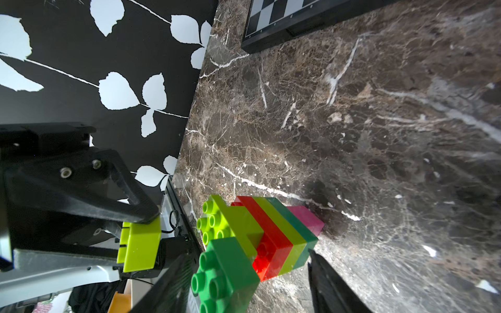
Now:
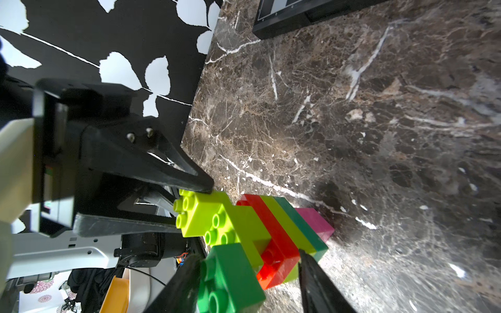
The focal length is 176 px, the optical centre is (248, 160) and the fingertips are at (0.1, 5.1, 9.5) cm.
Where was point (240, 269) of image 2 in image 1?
[236, 257]
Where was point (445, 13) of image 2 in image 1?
[403, 26]
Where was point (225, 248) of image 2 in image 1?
[221, 241]
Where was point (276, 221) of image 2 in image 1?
[268, 217]
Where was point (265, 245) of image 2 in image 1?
[259, 239]
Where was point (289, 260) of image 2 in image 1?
[281, 250]
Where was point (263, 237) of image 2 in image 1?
[257, 232]
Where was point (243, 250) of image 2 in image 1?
[237, 242]
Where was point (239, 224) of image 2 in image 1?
[234, 222]
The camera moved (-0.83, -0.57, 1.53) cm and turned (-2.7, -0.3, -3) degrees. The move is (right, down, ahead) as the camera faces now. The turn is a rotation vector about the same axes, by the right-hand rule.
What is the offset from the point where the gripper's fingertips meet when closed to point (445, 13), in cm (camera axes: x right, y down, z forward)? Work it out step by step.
In image 1: (403, 26)
Lens distortion: small
Without the rotation = (403, 26) rotated by (2.7, 0.3, 3) degrees = (418, 21)
Disparity in x = 418 − 445 = -27 px
Pixels from centre = 418 − 248 = 170 px
Depth = (focal length × move right − pixels from centre × move ahead) / disparity = (176 × (-0.83) − 170 × 1.53) / (-27) = (-146.08 − 260.1) / (-27) = -406.18 / (-27) = 15.0 cm
Right of the camera ≈ 16.9 cm
Down from the camera ≈ -11.8 cm
Offset = (right, down, depth) − fingertips = (16.9, -11.8, 15.0) − (0.1, 5.1, 9.5) = (16.8, -16.9, 5.5) cm
If I closed now, would that point be between the fingertips? no
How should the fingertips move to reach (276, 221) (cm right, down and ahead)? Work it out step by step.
In image 1: (268, 217)
Lens distortion: small
Without the rotation = (268, 217) rotated by (2.7, 0.3, 3) degrees = (266, 209)
Disparity in y = 209 − 221 = -12 px
Pixels from centre = 209 − 160 = 49 px
Depth = (focal length × move down − pixels from centre × move ahead) / disparity = (176 × (-0.57) − 49 × 1.53) / (-12) = (-100.32 − 74.97) / (-12) = -175.29 / (-12) = 14.6 cm
Right of the camera ≈ 2.3 cm
Down from the camera ≈ 4.7 cm
Offset = (right, down, depth) − fingertips = (2.3, 4.7, 14.6) − (0.1, 5.1, 9.5) = (2.2, -0.4, 5.1) cm
If I closed now, would that point be between the fingertips? no
